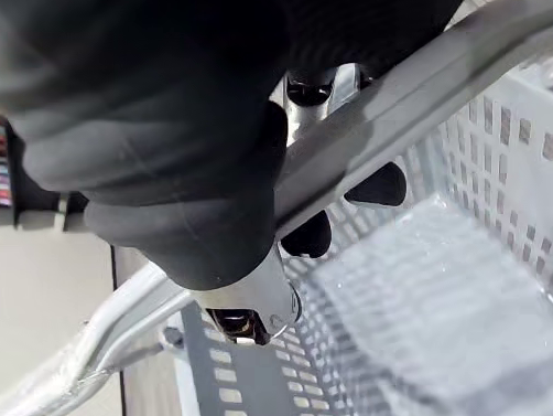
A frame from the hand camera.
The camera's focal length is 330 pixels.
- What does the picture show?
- A black gripper is over a grey metal bar, with a light-coloured plastic basket with holes in its sides below.
- What's the range from the camera to pixel 551,123? Give it in inches. Return JSON.
- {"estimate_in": 8.3}
- Does pixel 174,41 appear deeper in the image than the spot at 430,84? Return JSON.
- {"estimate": false}
- whats closer to the camera pixel 420,211 or pixel 510,231
Return JSON.
- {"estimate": "pixel 510,231"}
- What's the spatial distance between pixel 274,264 and pixel 343,251? Give it in inches. Return JSON.
- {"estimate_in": 13.6}
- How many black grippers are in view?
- There is one black gripper.
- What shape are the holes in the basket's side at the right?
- Rectangular
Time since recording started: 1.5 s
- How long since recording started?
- 1.5 seconds
